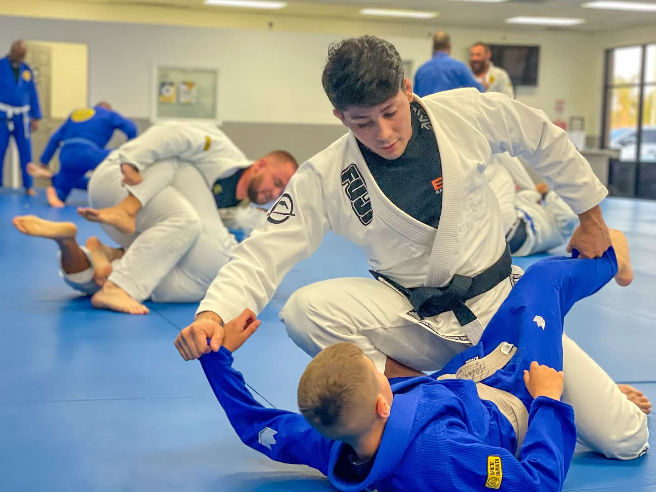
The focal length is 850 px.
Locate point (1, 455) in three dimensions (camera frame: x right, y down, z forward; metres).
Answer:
(-0.88, 0.57, 2.28)

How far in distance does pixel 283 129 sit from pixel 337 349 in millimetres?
15773

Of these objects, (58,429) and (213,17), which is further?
(213,17)

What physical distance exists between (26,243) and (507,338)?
572 centimetres

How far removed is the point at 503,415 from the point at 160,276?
282 centimetres

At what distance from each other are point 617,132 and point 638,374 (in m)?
18.1

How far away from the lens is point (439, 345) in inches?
103

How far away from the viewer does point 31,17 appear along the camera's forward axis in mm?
15719

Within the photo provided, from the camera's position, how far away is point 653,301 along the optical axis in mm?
5110

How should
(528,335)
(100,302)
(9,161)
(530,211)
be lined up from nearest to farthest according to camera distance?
(528,335), (100,302), (530,211), (9,161)

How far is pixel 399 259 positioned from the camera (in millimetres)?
2581

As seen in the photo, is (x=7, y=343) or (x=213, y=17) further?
(x=213, y=17)

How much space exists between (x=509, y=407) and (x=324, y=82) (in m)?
0.98

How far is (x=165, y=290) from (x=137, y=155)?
78 centimetres

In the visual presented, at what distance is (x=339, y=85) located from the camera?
7.27 feet

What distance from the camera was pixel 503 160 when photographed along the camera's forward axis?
6.35 m

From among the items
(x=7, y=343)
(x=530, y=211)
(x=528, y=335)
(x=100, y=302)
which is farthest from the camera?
(x=530, y=211)

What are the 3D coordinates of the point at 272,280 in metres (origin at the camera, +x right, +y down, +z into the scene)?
(-0.16, 0.10, 2.41)

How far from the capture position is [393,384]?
2286mm

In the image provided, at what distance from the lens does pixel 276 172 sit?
4.43 meters

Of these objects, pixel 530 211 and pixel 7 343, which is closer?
pixel 7 343

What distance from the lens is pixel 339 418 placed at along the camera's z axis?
1.80m

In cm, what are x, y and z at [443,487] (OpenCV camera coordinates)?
(26, 55, 195)
